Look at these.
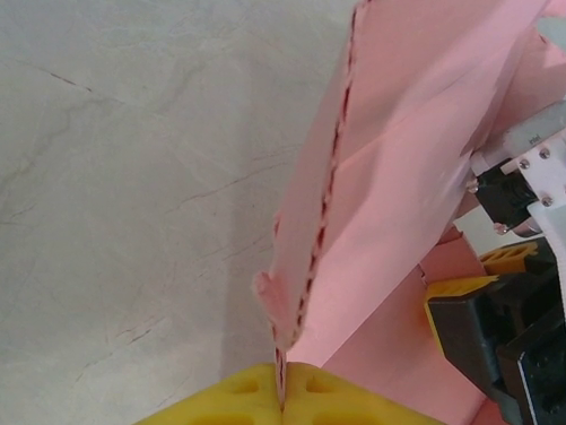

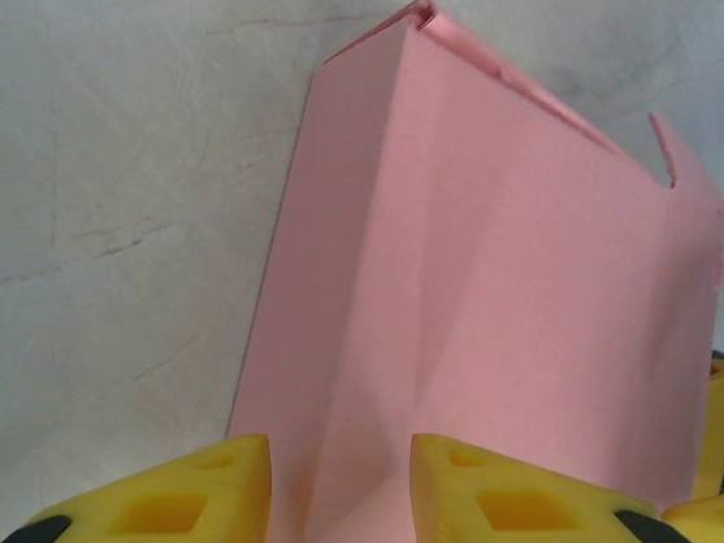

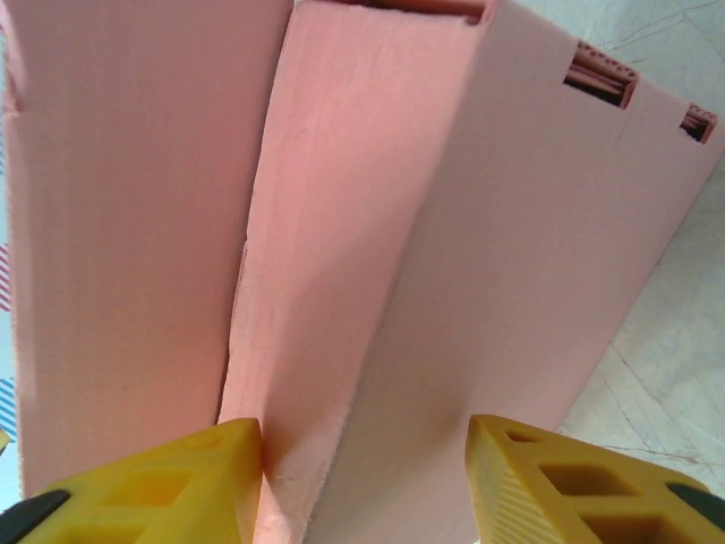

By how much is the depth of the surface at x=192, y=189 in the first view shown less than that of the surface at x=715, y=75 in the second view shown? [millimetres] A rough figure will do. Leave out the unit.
84
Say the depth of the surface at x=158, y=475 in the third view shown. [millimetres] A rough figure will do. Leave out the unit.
71
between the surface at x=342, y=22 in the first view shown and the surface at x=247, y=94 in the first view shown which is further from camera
surface at x=342, y=22 in the first view shown
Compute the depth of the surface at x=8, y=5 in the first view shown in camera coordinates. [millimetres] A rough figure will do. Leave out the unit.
190
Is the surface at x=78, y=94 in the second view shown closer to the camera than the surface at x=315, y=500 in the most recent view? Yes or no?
No.
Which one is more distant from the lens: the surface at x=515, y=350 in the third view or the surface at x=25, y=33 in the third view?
surface at x=515, y=350 in the third view
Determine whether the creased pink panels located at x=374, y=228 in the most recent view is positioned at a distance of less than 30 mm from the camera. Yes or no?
No.
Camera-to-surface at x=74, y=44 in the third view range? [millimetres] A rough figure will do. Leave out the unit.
56
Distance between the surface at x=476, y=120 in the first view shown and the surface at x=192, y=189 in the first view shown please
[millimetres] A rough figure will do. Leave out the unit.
123
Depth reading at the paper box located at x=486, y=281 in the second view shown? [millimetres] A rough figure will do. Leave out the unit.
112
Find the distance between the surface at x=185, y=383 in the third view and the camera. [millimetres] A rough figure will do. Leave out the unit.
93
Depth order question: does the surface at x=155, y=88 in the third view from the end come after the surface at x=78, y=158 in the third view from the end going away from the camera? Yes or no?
Yes.
